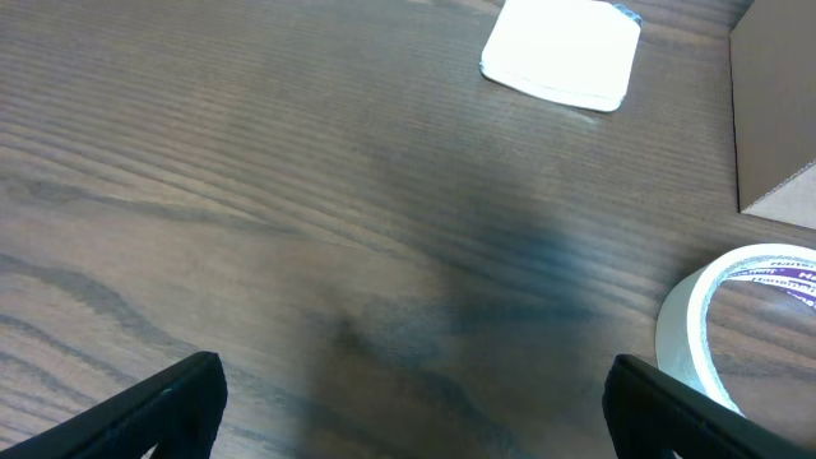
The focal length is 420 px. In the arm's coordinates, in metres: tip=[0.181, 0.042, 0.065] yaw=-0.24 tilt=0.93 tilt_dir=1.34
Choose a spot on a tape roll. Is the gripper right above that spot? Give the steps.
Tape roll: pixel (778, 265)
Going straight down, the gripper lands at: (410, 405)
Offset right in the image ≈ 0.152 m
Offset up in the image ≈ 0.052 m
Image right, in the arm's axes = (cos(yaw), sin(yaw)) = (cos(-0.24), sin(-0.24)) = (0.971, -0.238)
Image up, in the arm's axes = (-sin(yaw), cos(yaw)) = (0.238, 0.971)
Move = offset right · image right + offset up · image up = 0.152 · (0.971, -0.238) + 0.052 · (0.238, 0.971) = (0.160, 0.014) m
Goal = tip + move = (0.181, 0.042) + (0.160, 0.014) = (0.341, 0.056) m
Distance to move = √(0.160² + 0.014²) = 0.161 m
Lined up (within 0.02 m)? 0.161 ≥ 0.02, so no
